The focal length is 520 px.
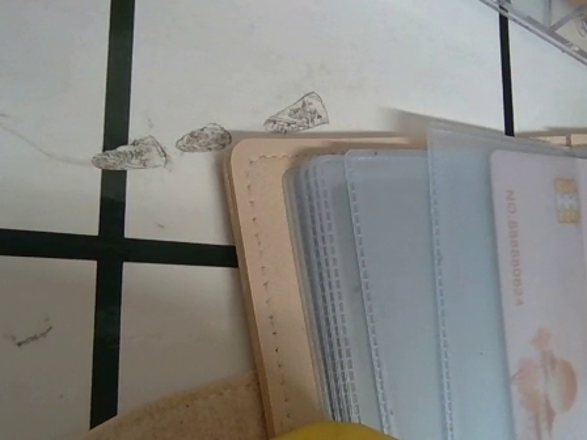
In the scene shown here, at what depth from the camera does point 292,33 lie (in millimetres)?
109

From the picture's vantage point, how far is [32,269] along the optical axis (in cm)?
7.9

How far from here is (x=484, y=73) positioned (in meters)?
0.137

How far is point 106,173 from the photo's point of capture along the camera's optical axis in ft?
0.283

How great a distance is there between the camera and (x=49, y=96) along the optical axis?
0.084 m

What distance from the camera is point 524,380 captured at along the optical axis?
113 millimetres

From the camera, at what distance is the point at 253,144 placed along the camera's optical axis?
0.099m

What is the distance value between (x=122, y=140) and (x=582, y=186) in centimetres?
11.5

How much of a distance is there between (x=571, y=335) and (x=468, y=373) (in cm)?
3.8

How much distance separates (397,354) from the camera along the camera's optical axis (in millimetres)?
99

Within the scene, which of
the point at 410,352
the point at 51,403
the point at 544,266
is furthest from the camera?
the point at 544,266

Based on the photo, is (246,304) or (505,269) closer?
(246,304)

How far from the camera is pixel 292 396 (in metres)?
0.092

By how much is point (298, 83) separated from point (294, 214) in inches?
1.10

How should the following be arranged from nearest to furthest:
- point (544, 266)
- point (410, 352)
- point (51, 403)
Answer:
point (51, 403) → point (410, 352) → point (544, 266)

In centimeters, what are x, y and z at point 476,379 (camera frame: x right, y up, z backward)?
(3.9, -3.4, -10.7)

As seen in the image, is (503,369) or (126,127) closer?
(126,127)

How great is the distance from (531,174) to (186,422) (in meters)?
0.097

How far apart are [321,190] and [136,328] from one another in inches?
1.64

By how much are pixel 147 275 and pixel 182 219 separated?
0.037ft

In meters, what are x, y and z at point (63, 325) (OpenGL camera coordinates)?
(-0.035, -0.016, -0.079)

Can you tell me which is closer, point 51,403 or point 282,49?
point 51,403

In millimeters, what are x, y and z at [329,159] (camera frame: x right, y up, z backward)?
(7, 12, -102)
